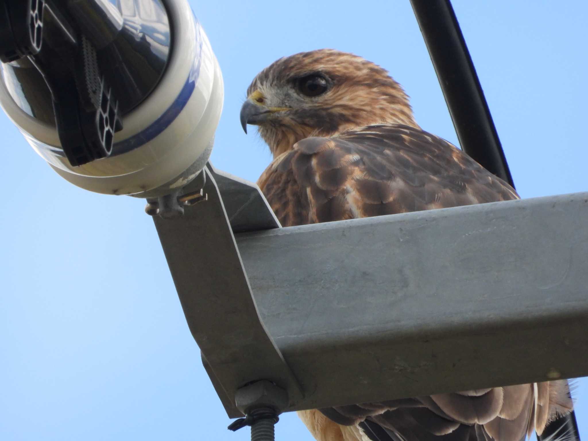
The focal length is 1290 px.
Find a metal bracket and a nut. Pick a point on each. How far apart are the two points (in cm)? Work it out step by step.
Metal bracket: pixel (224, 286), depth ≈ 61.8 cm
Nut: pixel (261, 397), depth ≈ 63.8 cm
Difference across the image ≈ 5.8 cm
Depth difference = 63.8 − 61.8 = 2.0 cm
Straight-line distance = √(difference across the image² + depth difference²) = √(5.8² + 2.0²) = 6.1 cm
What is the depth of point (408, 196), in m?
0.924
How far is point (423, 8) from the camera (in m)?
0.878
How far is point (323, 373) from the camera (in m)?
0.637
